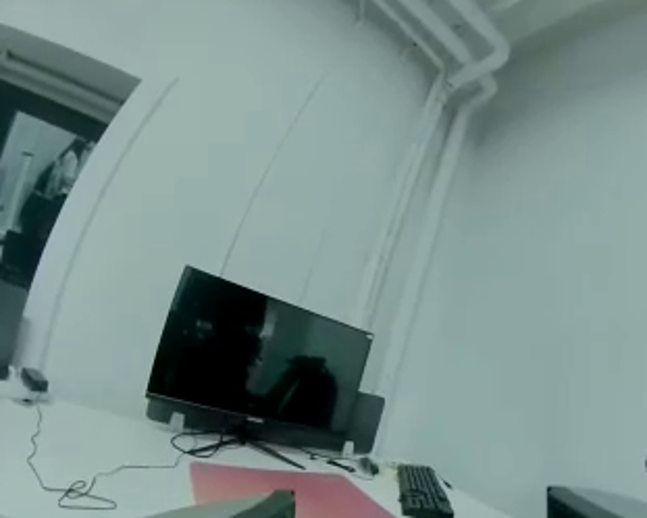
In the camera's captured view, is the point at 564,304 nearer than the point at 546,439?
No

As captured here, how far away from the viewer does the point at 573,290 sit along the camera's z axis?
2.939ft

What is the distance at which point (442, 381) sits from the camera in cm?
126.1

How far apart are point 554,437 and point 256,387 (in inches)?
38.10

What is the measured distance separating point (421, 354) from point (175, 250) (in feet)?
3.60

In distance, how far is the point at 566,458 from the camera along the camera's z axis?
0.63m

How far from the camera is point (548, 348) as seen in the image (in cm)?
88.0

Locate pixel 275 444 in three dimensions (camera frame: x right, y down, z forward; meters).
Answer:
(-0.197, 0.609, 0.986)

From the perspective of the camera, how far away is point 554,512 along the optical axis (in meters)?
0.05

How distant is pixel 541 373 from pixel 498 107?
6.032 ft

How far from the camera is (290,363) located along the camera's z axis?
0.96 meters

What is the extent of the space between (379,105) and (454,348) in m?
1.25

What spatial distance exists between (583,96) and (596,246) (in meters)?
0.98

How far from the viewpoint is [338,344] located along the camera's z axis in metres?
1.02

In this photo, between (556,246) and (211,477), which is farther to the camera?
(556,246)

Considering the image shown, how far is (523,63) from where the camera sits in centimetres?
190.7

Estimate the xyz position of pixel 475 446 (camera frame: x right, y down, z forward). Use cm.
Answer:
(54.7, 71.1, 95.4)

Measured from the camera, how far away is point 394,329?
4.319ft

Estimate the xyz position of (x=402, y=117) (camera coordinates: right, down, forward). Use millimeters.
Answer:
(369, -752, 1621)

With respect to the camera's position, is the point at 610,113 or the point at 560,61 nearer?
the point at 610,113

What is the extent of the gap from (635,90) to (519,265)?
1082 mm

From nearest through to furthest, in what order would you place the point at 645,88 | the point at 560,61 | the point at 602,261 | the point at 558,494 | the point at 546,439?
1. the point at 558,494
2. the point at 546,439
3. the point at 602,261
4. the point at 645,88
5. the point at 560,61

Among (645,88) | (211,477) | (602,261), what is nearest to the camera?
(211,477)
